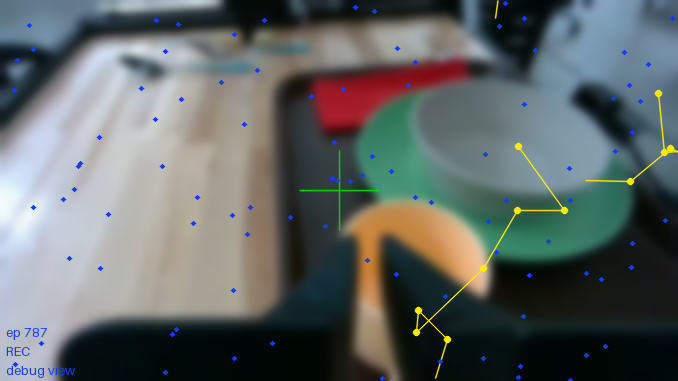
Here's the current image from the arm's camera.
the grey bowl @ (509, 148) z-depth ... 38.1 centimetres
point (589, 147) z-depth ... 30.7 centimetres
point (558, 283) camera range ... 28.5 centimetres
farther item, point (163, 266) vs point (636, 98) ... point (636, 98)
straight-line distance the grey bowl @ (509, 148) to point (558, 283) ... 15.8 centimetres
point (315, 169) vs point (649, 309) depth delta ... 11.6 centimetres
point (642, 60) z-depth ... 240.6 centimetres
